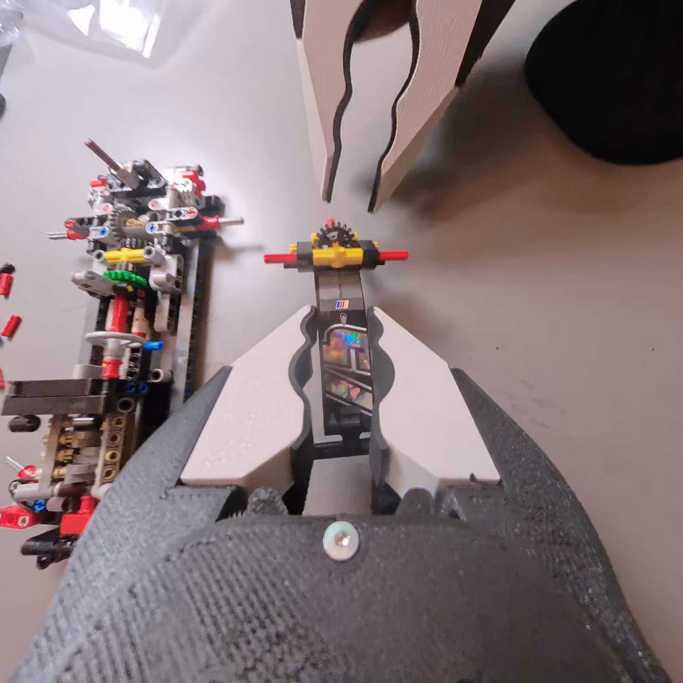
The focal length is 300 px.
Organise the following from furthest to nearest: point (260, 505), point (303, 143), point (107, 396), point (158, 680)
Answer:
1. point (303, 143)
2. point (107, 396)
3. point (260, 505)
4. point (158, 680)

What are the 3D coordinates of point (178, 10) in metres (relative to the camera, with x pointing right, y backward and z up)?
(-0.143, -0.256, 0.291)

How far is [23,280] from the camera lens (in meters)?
0.215

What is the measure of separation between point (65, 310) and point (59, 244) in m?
0.053

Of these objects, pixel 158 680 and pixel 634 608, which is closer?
pixel 158 680

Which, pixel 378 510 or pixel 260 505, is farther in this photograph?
pixel 378 510

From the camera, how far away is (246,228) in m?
0.205

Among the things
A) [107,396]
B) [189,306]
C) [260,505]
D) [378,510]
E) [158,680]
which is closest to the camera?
[158,680]

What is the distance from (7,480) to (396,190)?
30.6 cm

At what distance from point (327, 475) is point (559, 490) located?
0.409 feet

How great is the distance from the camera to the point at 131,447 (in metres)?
0.157

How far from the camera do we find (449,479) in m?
0.064

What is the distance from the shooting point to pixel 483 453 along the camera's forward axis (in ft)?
0.226

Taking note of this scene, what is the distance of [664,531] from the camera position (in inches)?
5.65

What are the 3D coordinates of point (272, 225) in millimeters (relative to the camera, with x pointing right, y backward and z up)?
(-47, -203, 80)

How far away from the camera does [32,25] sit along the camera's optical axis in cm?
27.2

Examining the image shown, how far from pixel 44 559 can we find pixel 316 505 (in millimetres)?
132

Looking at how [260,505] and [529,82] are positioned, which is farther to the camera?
[529,82]

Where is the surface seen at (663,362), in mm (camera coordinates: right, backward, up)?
(172, -159, -11)

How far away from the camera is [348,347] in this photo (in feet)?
0.455

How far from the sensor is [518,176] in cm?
19.0

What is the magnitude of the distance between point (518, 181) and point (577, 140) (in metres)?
0.045
